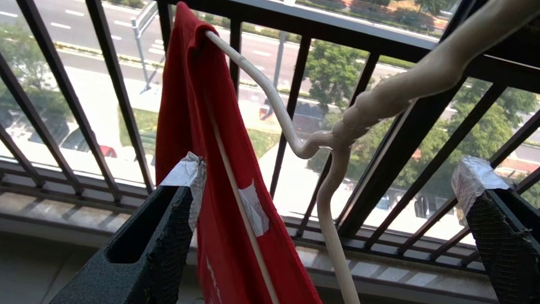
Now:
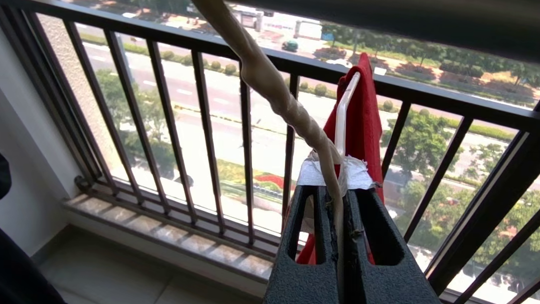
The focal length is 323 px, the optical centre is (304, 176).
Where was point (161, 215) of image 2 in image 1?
[33, 189]
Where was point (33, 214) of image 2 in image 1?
out of view
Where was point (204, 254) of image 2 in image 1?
[101, 227]
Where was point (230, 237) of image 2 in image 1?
[129, 204]
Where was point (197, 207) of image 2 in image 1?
[78, 173]
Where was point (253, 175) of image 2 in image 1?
[140, 131]
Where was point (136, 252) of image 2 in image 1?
[11, 236]
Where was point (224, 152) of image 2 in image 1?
[95, 105]
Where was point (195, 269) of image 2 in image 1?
[95, 244]
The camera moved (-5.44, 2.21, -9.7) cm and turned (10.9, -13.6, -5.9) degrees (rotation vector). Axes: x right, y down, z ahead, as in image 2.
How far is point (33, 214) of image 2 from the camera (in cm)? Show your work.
Same point in image 1: out of view, so can't triangulate
Depth by eye ≈ 137.2 cm
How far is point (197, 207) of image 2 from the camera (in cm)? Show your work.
Same point in image 1: (78, 173)
Lens distortion: small
With the camera's turn undone = (78, 173) rotated by (-10.9, 13.6, 5.9) degrees = (174, 215)
Shift in x = 174 − 197 = -23 px
Pixels from centre = 174 − 304 = -130 px
Depth = (focal length × move right − pixels from centre × move ahead) ÷ shift = (323 × (-5.44) − (-130) × (-9.7)) ÷ (-23) = (-1757.12 − 1261) ÷ (-23) = -3018.12 ÷ (-23) = 131.2 cm
